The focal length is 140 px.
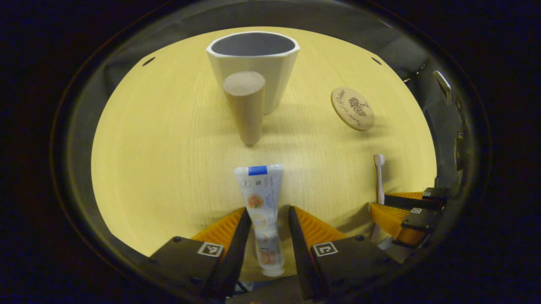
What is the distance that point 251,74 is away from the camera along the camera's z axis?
6.2cm

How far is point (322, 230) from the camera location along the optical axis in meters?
0.09

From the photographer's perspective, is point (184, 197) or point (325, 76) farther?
point (325, 76)

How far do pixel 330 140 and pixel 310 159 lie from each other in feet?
0.14

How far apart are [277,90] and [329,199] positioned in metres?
0.16

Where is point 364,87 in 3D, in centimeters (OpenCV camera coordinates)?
(19.9, -16.8, 19.9)

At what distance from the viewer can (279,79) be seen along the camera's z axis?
0.10 meters

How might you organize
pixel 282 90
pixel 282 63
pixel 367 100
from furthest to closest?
pixel 367 100, pixel 282 90, pixel 282 63

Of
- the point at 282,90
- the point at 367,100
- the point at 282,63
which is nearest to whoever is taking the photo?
the point at 282,63

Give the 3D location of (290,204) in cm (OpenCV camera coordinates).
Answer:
(2.4, 6.5, 15.2)

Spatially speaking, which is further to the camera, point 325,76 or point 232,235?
point 325,76

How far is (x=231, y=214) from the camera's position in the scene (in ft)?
0.41

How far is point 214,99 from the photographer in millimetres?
165

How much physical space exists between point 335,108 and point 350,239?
193mm

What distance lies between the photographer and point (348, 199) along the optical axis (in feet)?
0.52

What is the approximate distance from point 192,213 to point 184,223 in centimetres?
2.6

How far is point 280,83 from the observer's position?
10.9 centimetres

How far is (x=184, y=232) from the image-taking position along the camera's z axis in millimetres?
133

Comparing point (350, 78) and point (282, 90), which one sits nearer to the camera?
point (282, 90)

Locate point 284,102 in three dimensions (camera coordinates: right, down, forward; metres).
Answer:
(0.020, -0.085, 0.173)

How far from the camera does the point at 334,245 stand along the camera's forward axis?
63 millimetres

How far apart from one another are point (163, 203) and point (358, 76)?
0.46 metres

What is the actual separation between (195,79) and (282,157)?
0.685 feet
